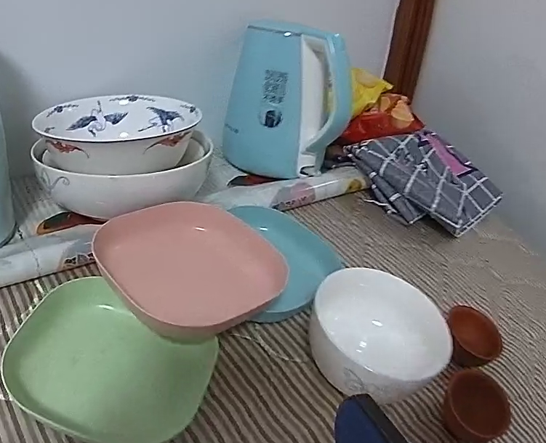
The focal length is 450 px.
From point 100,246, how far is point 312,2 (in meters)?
0.567

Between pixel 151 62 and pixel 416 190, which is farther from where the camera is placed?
pixel 416 190

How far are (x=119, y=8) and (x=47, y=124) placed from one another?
172 millimetres

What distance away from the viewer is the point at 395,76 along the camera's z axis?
0.921 metres

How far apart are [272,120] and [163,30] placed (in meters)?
0.183

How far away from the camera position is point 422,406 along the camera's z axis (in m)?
0.353

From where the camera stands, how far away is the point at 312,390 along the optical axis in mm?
343

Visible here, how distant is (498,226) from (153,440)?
667 mm

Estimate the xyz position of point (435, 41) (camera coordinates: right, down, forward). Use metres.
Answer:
(0.369, -0.382, 0.865)

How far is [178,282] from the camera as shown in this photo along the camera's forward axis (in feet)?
1.161

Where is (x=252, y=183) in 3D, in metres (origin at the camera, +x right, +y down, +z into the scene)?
(-0.026, -0.050, 0.595)

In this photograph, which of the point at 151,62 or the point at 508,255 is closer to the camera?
the point at 151,62

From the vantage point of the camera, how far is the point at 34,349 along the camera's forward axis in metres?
0.286

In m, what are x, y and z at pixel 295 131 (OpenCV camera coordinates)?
(0.032, -0.116, 0.571)

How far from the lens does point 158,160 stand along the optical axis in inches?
16.33

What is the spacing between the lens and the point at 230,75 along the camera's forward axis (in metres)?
0.645

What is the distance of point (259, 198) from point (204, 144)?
0.286 feet

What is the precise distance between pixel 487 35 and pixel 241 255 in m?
0.731

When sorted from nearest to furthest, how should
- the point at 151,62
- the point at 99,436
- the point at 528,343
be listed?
the point at 99,436
the point at 528,343
the point at 151,62

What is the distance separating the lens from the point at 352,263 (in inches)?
19.72

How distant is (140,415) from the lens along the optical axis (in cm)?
27.6

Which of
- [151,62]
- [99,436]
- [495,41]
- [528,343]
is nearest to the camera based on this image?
[99,436]
